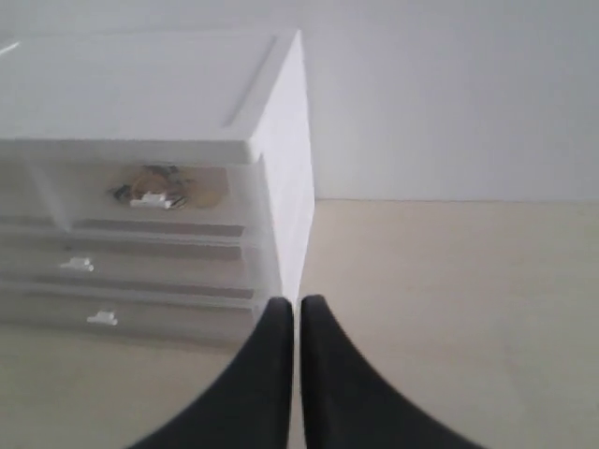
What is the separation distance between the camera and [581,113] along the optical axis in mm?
527

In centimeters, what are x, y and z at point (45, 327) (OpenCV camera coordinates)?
(-26.8, 12.9, 49.5)

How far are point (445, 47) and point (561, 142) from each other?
0.187 m

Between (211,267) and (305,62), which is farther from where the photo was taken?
(305,62)

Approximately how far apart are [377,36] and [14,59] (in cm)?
38.6

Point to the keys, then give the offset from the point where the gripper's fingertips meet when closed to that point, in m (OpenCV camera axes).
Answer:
[177, 201], offset (-0.098, -0.036, 0.257)

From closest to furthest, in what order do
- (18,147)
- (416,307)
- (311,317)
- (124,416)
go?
(311,317), (18,147), (124,416), (416,307)

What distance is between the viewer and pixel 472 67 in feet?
1.677

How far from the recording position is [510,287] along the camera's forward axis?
49.9cm

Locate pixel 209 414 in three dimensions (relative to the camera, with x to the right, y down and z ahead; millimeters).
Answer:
(-13, 30, 67)

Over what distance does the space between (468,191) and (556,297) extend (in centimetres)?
17.7

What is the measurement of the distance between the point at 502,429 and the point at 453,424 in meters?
0.038

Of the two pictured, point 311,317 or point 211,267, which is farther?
point 211,267

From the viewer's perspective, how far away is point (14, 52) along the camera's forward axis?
508mm

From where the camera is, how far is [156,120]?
336 mm

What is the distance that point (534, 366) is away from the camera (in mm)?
422

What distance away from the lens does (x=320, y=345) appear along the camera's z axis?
9.0 centimetres

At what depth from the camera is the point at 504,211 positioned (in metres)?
0.603
